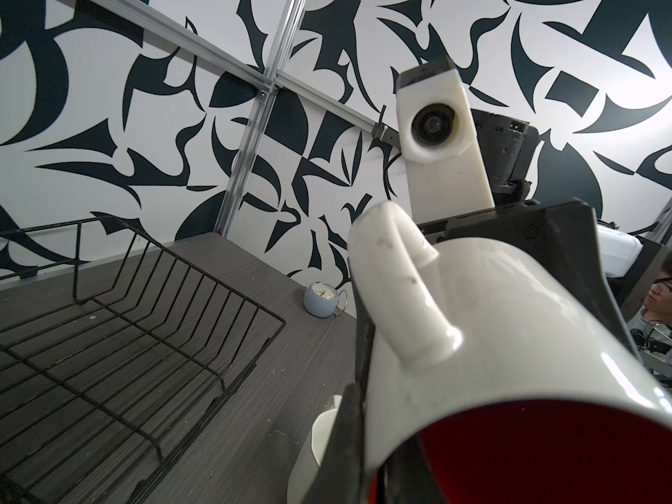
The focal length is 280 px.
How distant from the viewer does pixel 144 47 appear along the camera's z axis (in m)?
0.50

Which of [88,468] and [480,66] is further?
[480,66]

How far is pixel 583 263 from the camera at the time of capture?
103 millimetres

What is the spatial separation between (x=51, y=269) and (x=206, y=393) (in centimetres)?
35.5

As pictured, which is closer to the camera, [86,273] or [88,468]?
[88,468]

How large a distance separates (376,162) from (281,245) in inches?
14.63

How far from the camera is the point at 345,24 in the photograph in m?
0.69

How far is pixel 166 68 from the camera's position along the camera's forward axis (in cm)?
54.8

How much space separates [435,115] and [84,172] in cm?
61.5

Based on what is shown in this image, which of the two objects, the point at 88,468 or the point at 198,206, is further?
the point at 198,206

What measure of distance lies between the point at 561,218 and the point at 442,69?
84 millimetres

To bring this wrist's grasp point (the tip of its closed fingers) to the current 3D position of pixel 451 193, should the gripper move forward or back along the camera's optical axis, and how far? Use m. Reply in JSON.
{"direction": "forward", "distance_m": 0.053}

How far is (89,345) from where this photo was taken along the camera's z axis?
441 mm

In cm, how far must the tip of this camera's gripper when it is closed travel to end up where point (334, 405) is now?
35.1

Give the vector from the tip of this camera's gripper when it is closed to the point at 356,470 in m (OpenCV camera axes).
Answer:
(-0.007, -0.005, -0.035)

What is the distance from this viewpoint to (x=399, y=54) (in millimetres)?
668

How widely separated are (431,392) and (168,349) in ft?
1.72

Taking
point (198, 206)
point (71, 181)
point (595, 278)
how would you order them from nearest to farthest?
point (595, 278) < point (71, 181) < point (198, 206)

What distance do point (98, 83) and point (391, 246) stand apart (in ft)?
1.99

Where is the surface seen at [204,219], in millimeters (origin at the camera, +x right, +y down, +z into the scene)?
(-364, -89, 849)

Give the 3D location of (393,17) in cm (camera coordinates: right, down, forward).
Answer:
(14.2, -53.8, 65.5)

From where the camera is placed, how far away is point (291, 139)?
0.81m

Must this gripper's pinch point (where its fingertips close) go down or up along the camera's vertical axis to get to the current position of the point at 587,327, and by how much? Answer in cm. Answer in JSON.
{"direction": "up", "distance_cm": 3.1}

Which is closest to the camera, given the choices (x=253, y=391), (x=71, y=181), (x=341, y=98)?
(x=253, y=391)

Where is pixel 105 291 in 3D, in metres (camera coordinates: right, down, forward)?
(-0.384, 0.060, 0.532)

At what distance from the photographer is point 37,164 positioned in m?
0.47

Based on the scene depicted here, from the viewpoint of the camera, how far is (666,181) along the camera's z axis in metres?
0.54
